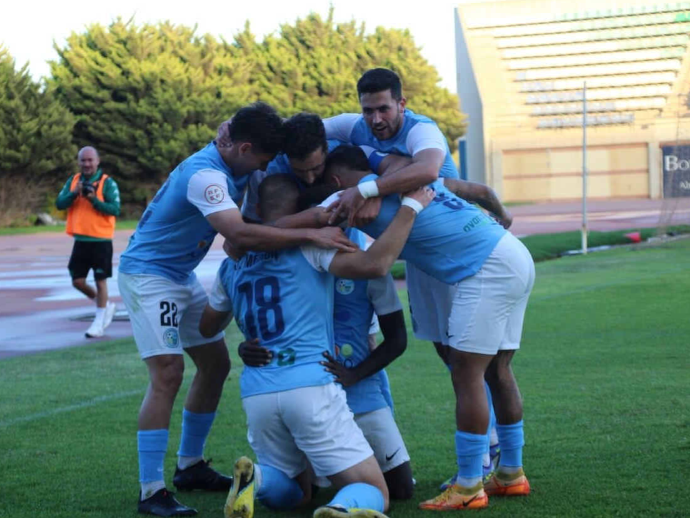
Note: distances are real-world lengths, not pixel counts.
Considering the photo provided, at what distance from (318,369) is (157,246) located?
127 cm

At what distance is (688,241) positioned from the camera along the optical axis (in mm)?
22543

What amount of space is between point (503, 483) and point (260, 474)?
1238 mm

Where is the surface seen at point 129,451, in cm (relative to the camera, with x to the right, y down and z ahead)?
(-134, 120, 592)

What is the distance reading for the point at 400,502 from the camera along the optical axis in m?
4.63

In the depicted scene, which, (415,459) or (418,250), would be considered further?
(415,459)

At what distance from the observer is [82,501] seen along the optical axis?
15.7 feet

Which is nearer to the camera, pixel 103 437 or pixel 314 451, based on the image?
pixel 314 451

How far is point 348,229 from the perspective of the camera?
15.5 ft

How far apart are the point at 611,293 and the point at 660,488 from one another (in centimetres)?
903

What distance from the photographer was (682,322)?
10286 mm

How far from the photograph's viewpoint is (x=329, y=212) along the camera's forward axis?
14.2 ft

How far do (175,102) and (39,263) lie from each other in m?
26.4

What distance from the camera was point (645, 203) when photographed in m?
56.6

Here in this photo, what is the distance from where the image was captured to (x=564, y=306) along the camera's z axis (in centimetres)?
1231

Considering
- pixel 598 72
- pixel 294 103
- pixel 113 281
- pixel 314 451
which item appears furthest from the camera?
pixel 598 72

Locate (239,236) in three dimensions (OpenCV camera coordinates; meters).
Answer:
(-0.48, -0.10, 4.34)

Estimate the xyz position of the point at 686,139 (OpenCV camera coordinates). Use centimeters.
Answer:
(891, -311, 2514)

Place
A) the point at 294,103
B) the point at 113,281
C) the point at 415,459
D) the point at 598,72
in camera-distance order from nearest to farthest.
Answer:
1. the point at 415,459
2. the point at 113,281
3. the point at 294,103
4. the point at 598,72

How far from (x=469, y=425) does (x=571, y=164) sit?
68240 millimetres

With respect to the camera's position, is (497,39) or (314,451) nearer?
(314,451)

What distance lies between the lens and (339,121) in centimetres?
520

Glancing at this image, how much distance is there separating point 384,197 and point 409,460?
132 cm
